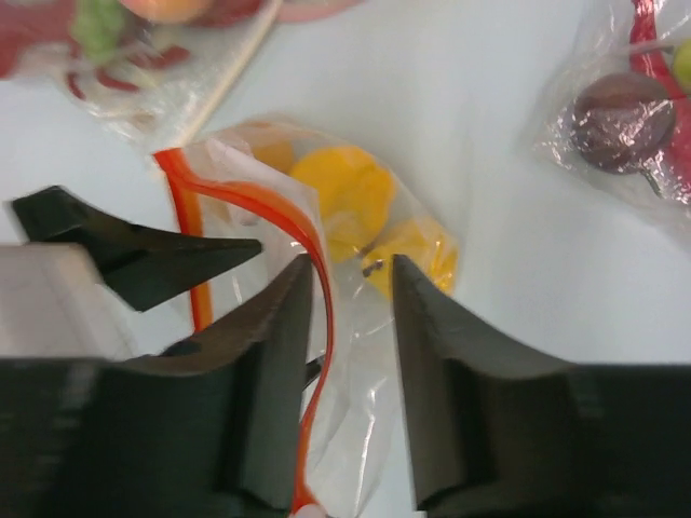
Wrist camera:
Question: Say the depth of the spot at x=166, y=207. Measure in cm. Leave out the unit.
Answer: 41.9

Question: The spot at x=599, y=140 — depth? Measure in cm. Leave out the unit.
Answer: 30.4

Question: Tell me the distance between the camera and the spot at x=94, y=96. Measure in cm. Leave out the unit.
Answer: 41.1

